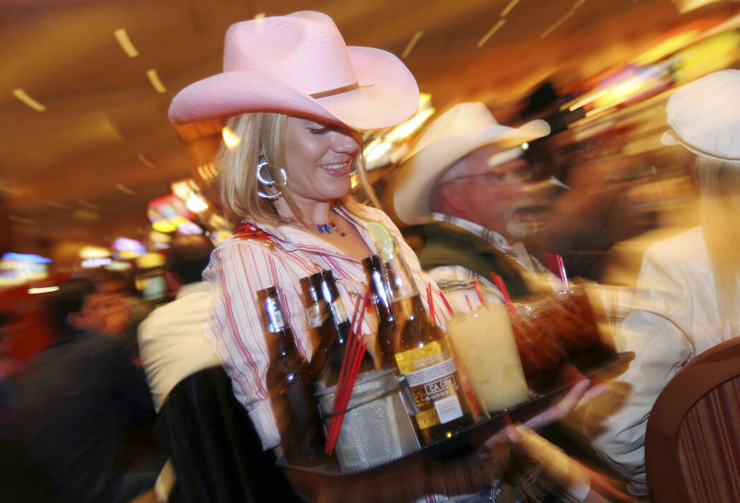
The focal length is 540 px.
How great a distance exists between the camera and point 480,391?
797mm

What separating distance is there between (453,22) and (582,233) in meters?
2.84

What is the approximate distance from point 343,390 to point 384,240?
1.12 ft

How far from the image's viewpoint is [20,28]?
300cm

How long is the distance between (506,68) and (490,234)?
317 cm

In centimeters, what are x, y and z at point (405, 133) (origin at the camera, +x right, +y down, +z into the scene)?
(23, -78, 355)

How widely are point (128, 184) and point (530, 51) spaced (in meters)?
4.68

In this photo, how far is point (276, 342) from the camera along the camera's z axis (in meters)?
0.87

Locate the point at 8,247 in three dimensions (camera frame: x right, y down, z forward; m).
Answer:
(-1.57, -0.02, 2.34)

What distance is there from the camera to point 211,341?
971mm

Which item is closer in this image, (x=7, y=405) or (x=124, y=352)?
(x=7, y=405)

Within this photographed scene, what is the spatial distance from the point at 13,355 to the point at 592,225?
240 cm

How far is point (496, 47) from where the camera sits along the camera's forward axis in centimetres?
474

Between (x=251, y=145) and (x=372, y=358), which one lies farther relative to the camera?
(x=251, y=145)

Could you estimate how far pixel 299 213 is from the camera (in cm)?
111

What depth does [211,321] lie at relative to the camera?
94cm

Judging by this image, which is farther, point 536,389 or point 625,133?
point 625,133

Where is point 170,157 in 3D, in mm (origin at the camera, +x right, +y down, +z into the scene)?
(-2158, -1013, 5832)

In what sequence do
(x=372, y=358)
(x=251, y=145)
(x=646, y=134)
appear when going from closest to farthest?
(x=372, y=358), (x=251, y=145), (x=646, y=134)

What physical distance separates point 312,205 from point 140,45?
10.1ft

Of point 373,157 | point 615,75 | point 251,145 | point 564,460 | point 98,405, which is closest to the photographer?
point 251,145

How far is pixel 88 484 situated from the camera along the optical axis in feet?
6.62

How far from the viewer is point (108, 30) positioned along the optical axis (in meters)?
3.28
